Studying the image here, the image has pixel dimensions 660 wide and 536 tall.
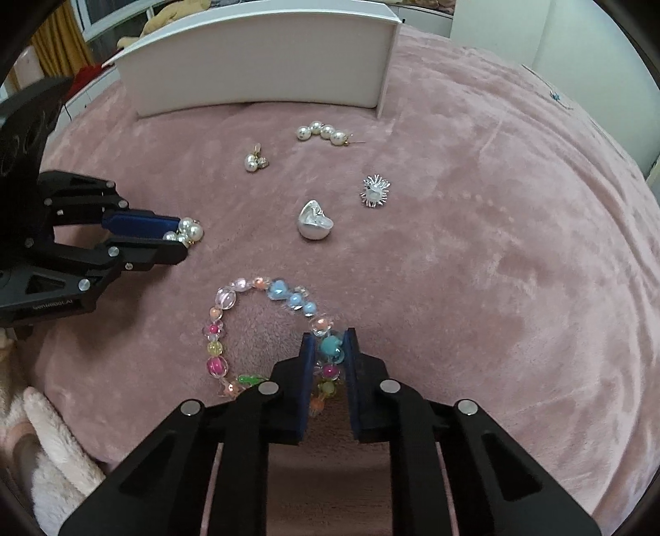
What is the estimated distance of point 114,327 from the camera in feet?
0.391

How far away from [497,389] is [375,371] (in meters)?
0.069

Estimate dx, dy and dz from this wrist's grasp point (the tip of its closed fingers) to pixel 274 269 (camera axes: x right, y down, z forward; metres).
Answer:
(-0.030, -0.039, 0.004)

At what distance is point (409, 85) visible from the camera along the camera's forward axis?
0.717ft

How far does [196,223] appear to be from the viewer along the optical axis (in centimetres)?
14.5

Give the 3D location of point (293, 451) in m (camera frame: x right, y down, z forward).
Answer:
(-0.017, 0.083, 0.097)

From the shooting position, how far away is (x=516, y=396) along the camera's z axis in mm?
92

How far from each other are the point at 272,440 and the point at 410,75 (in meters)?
0.362

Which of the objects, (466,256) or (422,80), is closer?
(466,256)

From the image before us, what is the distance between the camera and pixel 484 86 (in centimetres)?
23.2

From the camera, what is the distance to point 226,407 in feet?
0.241

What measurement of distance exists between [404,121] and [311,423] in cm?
22.9

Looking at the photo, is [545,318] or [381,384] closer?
[381,384]

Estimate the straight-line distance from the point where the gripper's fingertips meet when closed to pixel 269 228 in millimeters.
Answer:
74

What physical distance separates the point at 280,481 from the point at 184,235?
0.151 m

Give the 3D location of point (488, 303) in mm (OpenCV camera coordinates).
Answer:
(85, 16, 116)

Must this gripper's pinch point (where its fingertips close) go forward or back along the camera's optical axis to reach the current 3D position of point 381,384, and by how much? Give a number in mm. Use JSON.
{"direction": "back", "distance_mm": 51}

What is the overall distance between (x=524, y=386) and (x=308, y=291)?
12.7cm

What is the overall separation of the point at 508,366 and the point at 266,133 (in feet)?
0.750

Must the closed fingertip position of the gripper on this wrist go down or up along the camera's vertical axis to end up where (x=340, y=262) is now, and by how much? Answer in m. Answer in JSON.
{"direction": "up", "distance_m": 0.042}

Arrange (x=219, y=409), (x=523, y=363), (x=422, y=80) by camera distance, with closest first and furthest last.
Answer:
(x=219, y=409) → (x=523, y=363) → (x=422, y=80)

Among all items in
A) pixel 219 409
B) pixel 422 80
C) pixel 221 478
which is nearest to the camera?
pixel 221 478

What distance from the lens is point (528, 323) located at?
10.7 cm

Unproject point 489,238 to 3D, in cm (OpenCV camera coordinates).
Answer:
(9.8, -2.2, 13.3)

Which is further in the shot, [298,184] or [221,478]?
[298,184]

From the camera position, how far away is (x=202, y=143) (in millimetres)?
176

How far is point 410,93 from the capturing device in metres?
0.209
